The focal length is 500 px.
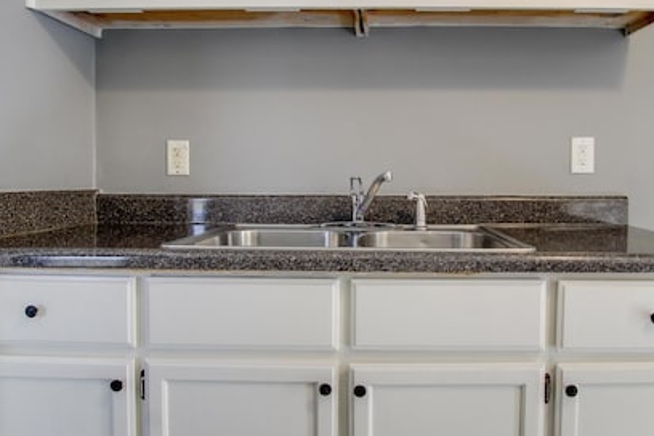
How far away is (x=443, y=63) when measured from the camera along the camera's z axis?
155cm

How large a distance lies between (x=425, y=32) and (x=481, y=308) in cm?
94

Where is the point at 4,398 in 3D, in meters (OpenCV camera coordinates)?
(-0.67, 0.38, 1.15)

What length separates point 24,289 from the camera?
1126 mm

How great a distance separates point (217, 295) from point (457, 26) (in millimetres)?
1093

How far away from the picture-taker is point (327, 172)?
162 cm

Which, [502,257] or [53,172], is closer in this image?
[502,257]

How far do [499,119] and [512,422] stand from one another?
0.92m

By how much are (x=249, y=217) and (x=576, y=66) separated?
1.15 metres

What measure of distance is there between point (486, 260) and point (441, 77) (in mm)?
782

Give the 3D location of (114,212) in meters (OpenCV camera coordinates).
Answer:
(-0.67, -0.02, 1.69)

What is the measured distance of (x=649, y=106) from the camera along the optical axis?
148 centimetres

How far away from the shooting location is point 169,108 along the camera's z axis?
1.67 metres

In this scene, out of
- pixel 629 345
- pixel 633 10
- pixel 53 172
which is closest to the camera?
pixel 629 345

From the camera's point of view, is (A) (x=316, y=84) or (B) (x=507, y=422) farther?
(A) (x=316, y=84)

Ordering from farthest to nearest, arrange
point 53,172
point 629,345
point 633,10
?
point 53,172, point 633,10, point 629,345

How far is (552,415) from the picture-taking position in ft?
3.34

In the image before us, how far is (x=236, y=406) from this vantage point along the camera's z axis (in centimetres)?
108

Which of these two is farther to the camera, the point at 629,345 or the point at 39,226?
the point at 39,226

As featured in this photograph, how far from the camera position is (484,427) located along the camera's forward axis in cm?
103

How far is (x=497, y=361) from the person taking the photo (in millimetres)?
1021

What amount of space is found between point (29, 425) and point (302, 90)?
110 centimetres

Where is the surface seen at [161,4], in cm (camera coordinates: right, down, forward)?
(-43, -57, 136)
